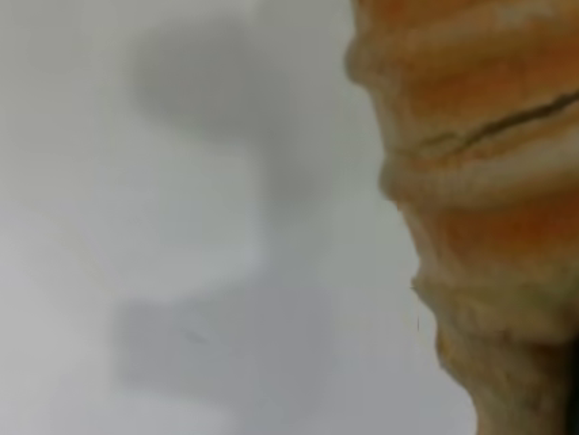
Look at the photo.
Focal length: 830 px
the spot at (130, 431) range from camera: 25cm
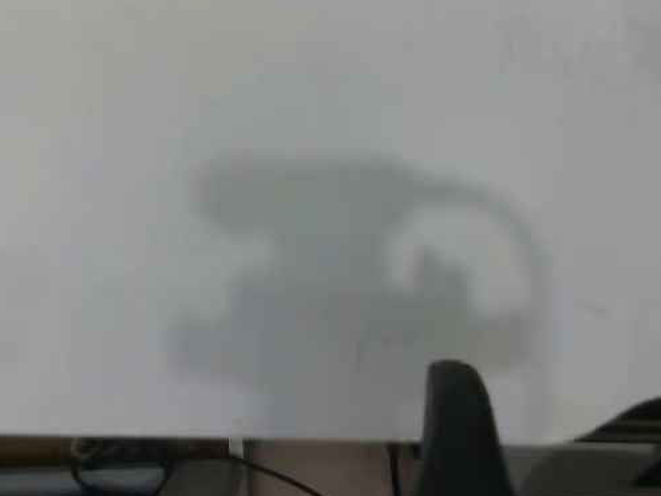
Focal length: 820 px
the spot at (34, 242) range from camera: 38cm
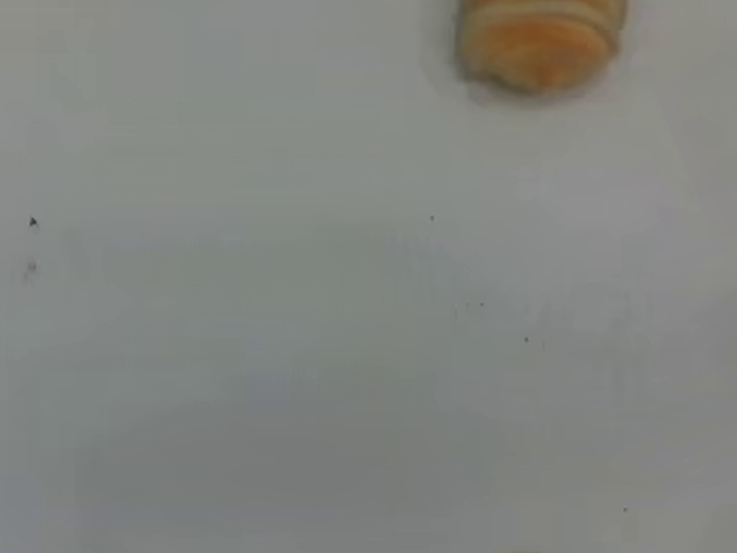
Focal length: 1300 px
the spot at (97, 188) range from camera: 51cm
